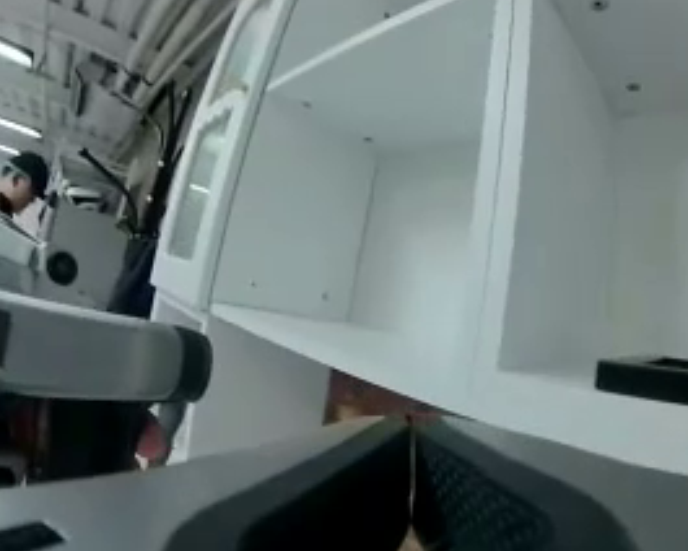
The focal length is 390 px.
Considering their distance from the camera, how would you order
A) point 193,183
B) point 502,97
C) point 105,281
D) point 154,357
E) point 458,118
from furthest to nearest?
point 105,281 → point 193,183 → point 458,118 → point 502,97 → point 154,357

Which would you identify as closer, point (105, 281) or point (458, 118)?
point (458, 118)

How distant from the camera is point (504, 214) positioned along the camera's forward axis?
214mm

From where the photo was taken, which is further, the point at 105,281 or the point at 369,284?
the point at 105,281

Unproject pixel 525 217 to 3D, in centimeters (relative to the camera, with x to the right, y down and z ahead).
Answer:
(10.9, -3.4, 21.6)

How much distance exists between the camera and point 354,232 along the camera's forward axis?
668 mm

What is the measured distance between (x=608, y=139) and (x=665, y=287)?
173 mm

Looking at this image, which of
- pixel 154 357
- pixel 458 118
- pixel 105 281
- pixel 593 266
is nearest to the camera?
pixel 154 357

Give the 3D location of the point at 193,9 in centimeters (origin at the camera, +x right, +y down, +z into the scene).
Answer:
(-82.5, -132.3, 173.1)

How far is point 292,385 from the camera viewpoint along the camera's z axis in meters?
0.62

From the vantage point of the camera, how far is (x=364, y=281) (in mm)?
665

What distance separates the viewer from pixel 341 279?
2.167 feet

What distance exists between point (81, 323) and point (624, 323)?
0.43 m

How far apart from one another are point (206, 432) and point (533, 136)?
1.781 ft

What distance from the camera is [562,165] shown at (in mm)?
253

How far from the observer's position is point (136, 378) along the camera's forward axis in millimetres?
118

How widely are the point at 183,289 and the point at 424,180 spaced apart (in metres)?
0.40

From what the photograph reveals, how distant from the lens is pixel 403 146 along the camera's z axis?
627 millimetres

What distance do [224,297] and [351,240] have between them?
0.764 ft

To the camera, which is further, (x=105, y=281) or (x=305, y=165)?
(x=105, y=281)

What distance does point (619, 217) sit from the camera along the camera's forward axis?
35.7cm

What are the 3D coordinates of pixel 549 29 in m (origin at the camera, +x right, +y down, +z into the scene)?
(0.150, -0.186, 0.234)

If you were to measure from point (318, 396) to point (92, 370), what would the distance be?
56.1 centimetres
